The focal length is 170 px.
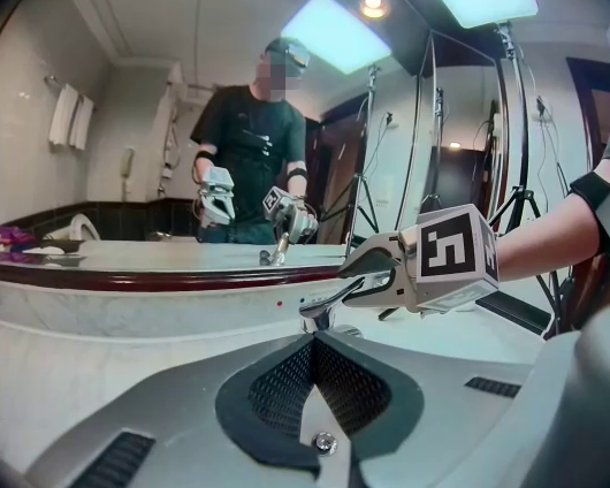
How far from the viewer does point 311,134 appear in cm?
167.9

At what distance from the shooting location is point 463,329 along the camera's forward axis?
37.5 cm

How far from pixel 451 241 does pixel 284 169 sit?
861 mm

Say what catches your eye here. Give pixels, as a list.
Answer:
- faucet (322, 310)

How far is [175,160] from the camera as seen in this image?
62.57 inches

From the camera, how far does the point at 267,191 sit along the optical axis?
2.758ft

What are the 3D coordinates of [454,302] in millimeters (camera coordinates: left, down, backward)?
(-138, 54, -125)

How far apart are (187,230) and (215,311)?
206.6cm

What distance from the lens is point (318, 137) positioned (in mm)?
1723

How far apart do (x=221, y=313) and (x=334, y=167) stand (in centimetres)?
177.8

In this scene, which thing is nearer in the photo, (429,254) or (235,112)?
(429,254)

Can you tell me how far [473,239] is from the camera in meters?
0.100

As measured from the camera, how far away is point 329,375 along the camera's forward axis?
8.7cm

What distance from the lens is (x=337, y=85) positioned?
1316mm

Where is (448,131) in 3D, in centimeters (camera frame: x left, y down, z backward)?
(-74.1, -59.3, -64.6)

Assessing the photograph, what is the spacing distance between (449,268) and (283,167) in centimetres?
88.3

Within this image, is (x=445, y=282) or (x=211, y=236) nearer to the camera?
(x=445, y=282)

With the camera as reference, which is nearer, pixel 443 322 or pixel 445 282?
pixel 445 282
